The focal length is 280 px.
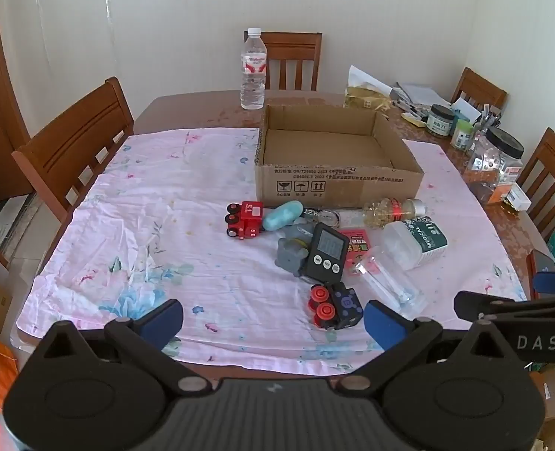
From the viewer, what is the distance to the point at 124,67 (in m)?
1.179

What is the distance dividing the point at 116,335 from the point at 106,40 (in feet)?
5.462

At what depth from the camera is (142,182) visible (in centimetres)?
44.9

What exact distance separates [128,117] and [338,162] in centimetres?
58.5

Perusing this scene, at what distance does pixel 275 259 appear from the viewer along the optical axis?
0.349 metres

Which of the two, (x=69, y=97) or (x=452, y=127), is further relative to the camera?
(x=69, y=97)

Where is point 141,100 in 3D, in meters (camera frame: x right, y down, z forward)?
(-0.775, -0.725, 1.337)

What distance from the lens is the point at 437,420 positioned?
1.56 inches

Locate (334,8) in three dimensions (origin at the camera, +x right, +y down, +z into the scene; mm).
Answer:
(287, -1096, 1055)

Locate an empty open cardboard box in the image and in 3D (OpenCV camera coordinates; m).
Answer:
(337,180), at (0.083, -0.063, 0.377)

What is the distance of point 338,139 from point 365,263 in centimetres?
31.5

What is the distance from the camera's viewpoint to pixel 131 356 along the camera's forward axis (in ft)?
0.218

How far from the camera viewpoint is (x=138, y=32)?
1.050 meters

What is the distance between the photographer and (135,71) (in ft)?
3.967

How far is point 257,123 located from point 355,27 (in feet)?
3.414

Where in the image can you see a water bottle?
(253, 70)

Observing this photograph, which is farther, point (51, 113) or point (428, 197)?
point (51, 113)

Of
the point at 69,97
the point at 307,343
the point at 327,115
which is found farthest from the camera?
the point at 69,97

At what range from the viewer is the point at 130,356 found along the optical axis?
0.219 feet
